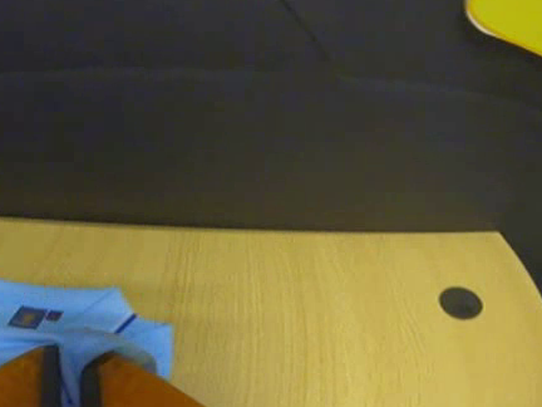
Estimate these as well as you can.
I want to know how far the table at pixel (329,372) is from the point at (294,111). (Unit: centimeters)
about 24.9cm
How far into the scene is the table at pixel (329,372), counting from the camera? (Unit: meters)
about 0.303m
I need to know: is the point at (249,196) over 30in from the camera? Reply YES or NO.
NO
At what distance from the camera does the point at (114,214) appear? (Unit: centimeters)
about 39.4cm
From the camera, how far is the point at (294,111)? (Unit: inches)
about 12.4in
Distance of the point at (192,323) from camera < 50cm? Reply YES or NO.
YES
